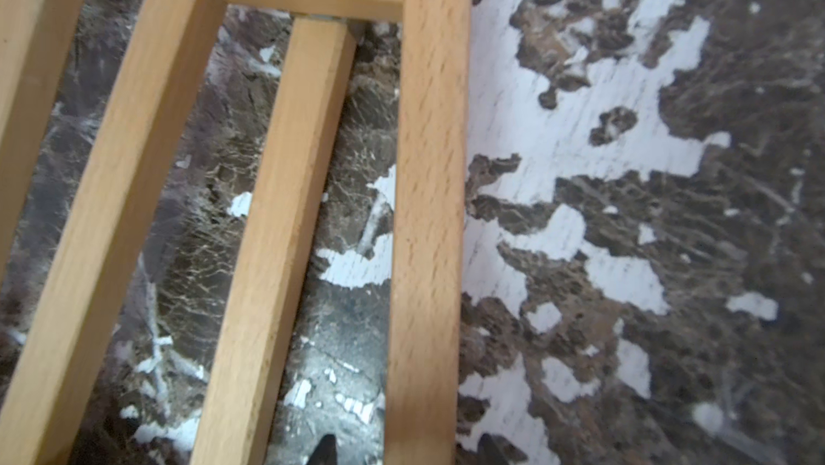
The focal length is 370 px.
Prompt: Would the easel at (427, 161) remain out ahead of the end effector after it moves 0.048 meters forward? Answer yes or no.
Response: No

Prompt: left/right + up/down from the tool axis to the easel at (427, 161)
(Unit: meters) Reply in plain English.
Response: The offset is 0.006 meters to the right and 0.055 meters up.

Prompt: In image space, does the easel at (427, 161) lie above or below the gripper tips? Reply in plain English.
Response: In the frame, the easel at (427, 161) is above the gripper tips.

